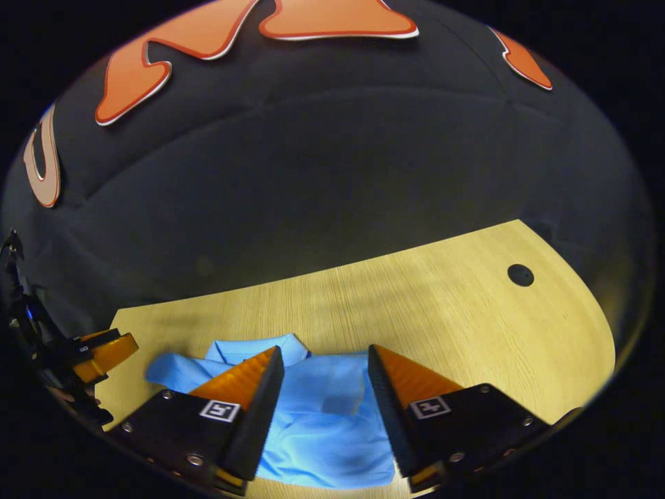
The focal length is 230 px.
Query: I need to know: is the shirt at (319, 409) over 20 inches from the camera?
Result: Nope
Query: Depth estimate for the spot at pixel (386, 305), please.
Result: 11.8 inches
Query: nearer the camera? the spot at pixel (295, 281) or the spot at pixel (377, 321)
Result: The spot at pixel (377, 321)
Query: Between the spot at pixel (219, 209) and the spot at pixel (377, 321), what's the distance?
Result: 10.5 inches
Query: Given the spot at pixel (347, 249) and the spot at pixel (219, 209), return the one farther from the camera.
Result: The spot at pixel (347, 249)
